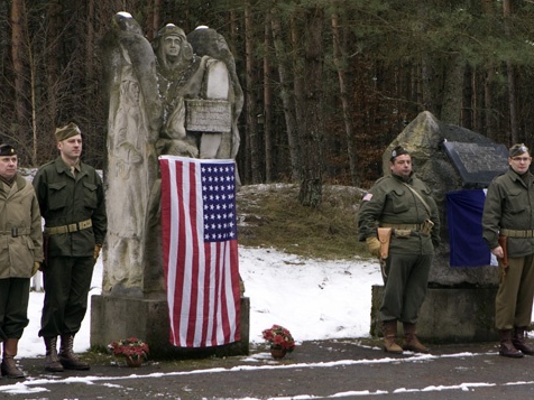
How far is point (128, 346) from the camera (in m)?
8.844
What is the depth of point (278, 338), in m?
9.484
